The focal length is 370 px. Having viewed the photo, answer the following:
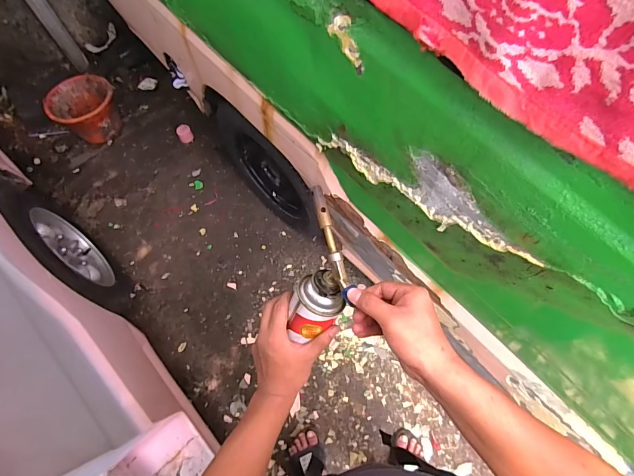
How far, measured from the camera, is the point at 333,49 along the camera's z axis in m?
0.527

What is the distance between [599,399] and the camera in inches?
37.29

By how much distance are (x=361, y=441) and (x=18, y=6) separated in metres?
2.100

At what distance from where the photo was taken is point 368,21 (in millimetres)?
465

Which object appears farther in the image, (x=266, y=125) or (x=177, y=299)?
(x=177, y=299)

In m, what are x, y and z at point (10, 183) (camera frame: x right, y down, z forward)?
(-0.933, -0.165, 1.095)

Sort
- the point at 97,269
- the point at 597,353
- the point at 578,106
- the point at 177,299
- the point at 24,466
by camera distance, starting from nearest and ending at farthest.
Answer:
the point at 578,106 → the point at 24,466 → the point at 597,353 → the point at 97,269 → the point at 177,299

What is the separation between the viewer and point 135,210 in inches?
58.50

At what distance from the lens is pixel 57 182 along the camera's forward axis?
1507 millimetres

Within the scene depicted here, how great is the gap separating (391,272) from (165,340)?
34.45 inches

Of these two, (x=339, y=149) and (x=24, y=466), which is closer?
(x=24, y=466)

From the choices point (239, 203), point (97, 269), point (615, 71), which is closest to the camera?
point (615, 71)

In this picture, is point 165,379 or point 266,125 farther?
point 165,379

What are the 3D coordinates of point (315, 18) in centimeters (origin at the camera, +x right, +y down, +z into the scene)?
(-0.2, -30.9, 51.2)

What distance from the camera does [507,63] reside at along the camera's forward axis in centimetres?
36.1

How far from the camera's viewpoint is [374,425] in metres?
1.246

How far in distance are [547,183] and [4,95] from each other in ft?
6.690

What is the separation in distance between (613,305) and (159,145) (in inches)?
64.09

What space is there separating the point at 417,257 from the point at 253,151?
682 mm

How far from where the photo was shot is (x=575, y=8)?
1.005 ft

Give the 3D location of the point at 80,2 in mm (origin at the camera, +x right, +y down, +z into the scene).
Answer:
(-1039, -1035, 1569)

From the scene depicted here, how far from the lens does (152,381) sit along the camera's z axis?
946 mm

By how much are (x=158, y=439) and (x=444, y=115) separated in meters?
0.970
